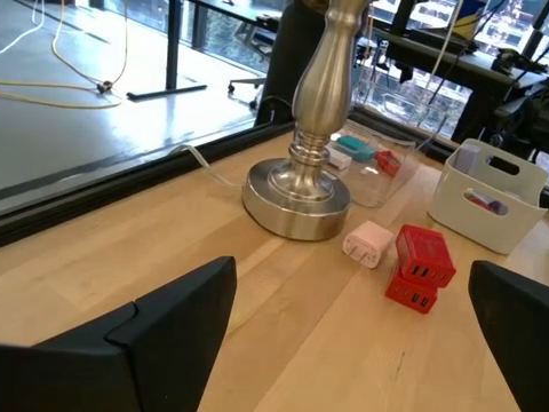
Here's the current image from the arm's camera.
Q: From the fingertips, how far forward (along the gripper axis) is the red block at (408, 293)? Give it in cm. Roughly is fine.
A: 21 centimeters from the fingertips.
Q: Along the approach direction, how far is the pink charger past the fingertips? Give it in cm. Roughly is fine.
A: Around 26 centimeters forward.
Q: In the camera on the hand, the red block at (408, 293) is how much up or down from the gripper center line? Give it in cm. Roughly is fine.
A: Nudge it 14 centimeters down.
Q: Tell me the sideways offset of the pink charger relative to the end effector. Give it in cm. Roughly is fine.
A: 4 centimeters to the right, roughly.
Q: Operator check: the red block at (408, 293) left or right of TCP?
A: Easy: right.
